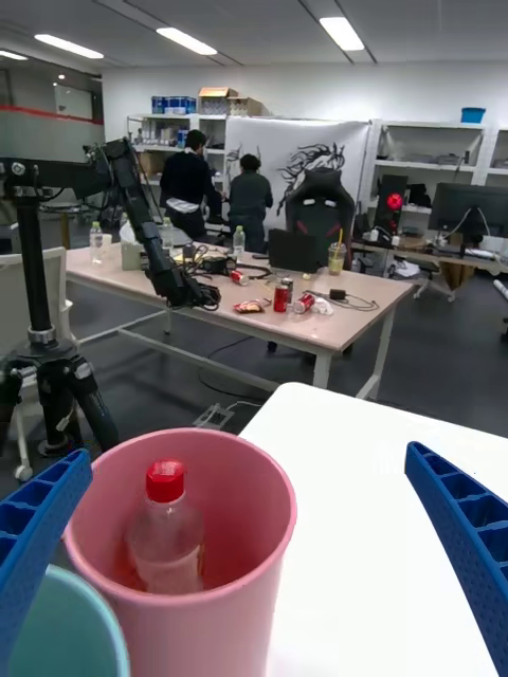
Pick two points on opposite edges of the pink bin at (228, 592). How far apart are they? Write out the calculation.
True size ≈ 13.4 cm
Edge pixels: (68, 552), (284, 552)
Size in pixels = 284 − 68 = 216 px
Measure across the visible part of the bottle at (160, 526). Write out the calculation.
True size ≈ 6.3 cm
Edge pixels: (127, 526), (202, 526)
Size in pixels = 202 − 127 = 75 px
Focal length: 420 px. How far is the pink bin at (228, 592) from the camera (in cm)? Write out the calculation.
Depth = focal length × true size ÷ size in pixels = 420 × 13.4 ÷ 216 = 26.1 cm
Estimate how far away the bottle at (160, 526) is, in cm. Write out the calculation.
Depth = focal length × true size ÷ size in pixels = 420 × 6.3 ÷ 75 = 35.3 cm
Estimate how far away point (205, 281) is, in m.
1.986
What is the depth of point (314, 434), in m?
0.758
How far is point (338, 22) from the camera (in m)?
4.639
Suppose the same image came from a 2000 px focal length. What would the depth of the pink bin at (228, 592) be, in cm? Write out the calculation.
Depth = focal length × true size ÷ size in pixels = 2000 × 13.4 ÷ 216 = 124.1 cm
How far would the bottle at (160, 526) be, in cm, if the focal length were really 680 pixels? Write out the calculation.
Depth = focal length × true size ÷ size in pixels = 680 × 6.3 ÷ 75 = 57.1 cm
